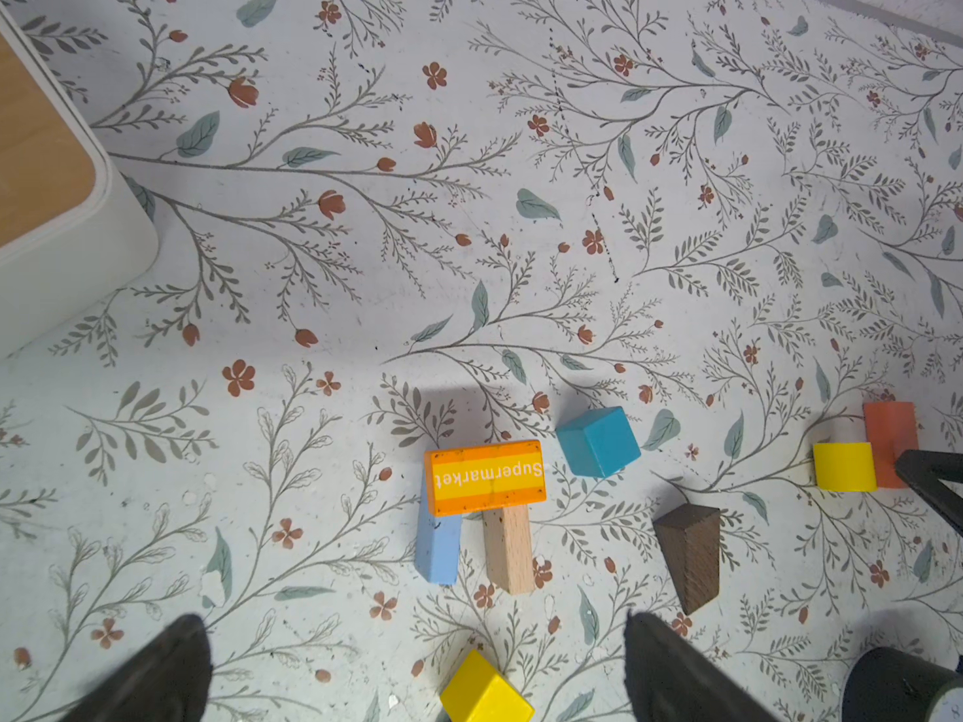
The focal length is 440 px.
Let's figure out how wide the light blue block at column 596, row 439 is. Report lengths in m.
About 0.040 m.
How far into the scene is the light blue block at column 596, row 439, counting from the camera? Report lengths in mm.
245 mm from the camera.
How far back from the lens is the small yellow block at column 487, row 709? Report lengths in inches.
It's about 8.4 in away.
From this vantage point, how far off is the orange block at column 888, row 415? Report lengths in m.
The camera is 0.326 m from the orange block at column 888, row 415.
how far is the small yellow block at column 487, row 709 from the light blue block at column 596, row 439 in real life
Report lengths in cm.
My estimate is 13.9 cm.
